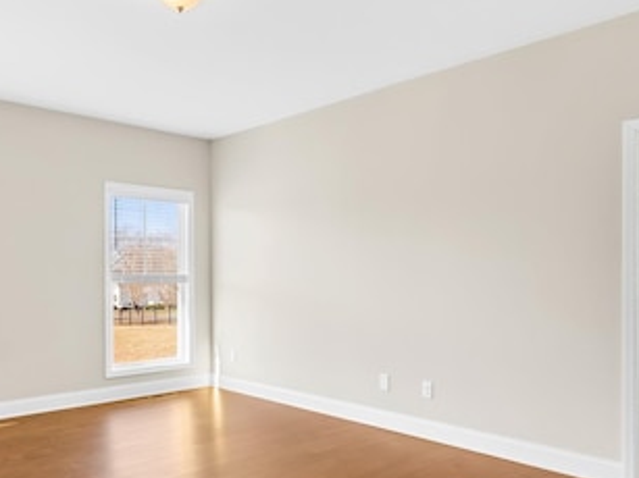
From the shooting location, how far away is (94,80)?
4568 millimetres

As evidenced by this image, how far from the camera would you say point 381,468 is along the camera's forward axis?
3622 mm

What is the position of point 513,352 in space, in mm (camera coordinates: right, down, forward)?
(1283, 763, 3839)

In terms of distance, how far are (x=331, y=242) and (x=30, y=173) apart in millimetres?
2723

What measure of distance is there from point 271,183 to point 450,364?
257 cm

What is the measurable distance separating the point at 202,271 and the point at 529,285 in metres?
3.70

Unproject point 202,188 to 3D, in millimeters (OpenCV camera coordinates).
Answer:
(-1271, -531, 6442)

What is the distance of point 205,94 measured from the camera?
491 centimetres

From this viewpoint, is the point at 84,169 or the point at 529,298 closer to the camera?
the point at 529,298

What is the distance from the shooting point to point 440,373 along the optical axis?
4.26 metres

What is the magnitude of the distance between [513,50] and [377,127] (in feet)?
4.00

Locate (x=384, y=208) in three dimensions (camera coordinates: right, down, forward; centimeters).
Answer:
(52, -22, 476)

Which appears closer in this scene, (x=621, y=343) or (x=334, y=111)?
(x=621, y=343)

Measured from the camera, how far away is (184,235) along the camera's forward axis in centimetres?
633

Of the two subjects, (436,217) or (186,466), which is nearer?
(186,466)

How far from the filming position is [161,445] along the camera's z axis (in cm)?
407

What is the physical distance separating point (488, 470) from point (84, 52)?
3792 mm

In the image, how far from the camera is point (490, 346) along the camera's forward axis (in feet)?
13.0

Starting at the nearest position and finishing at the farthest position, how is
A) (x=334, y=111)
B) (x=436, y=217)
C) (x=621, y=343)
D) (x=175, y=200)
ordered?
(x=621, y=343) → (x=436, y=217) → (x=334, y=111) → (x=175, y=200)

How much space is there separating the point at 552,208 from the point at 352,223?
1.75 m

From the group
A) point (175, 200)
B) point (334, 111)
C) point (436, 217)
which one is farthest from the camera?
point (175, 200)

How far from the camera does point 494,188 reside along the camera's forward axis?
13.2 feet

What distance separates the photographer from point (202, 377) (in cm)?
630
